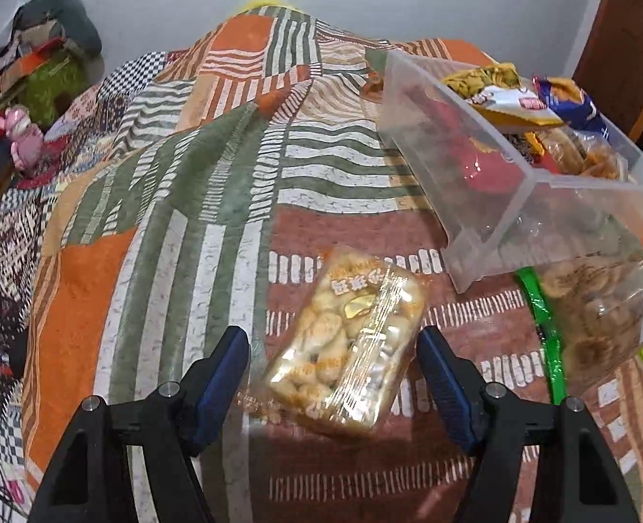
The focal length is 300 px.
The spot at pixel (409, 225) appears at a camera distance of 171 mm.
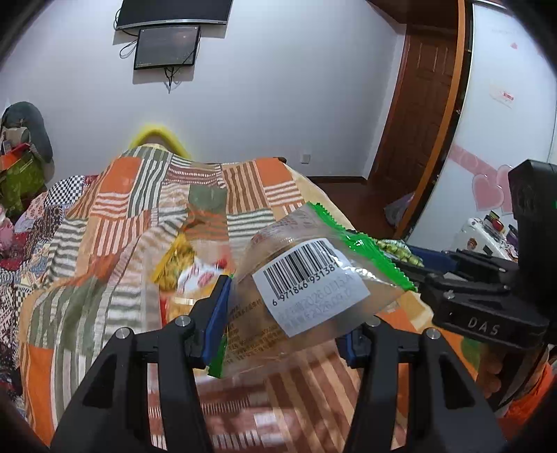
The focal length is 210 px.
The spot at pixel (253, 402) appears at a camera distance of 155 mm.
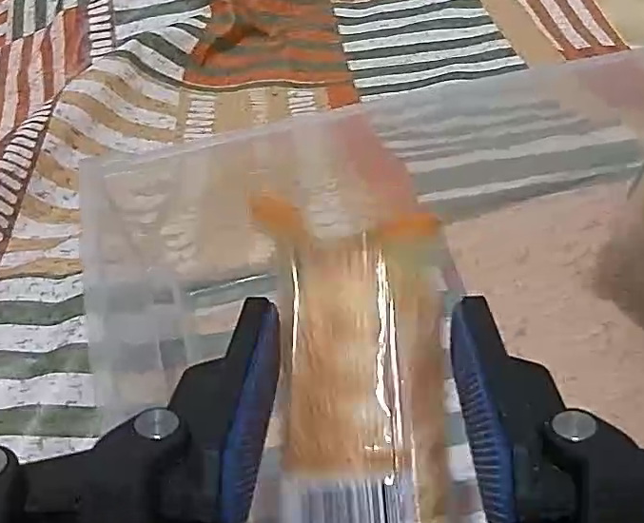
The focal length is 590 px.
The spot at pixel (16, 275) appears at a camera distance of 232 mm.
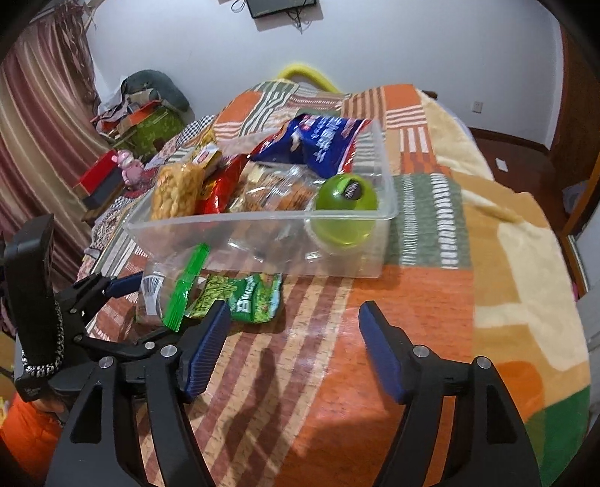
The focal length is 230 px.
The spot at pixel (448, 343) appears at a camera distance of 122 mm.
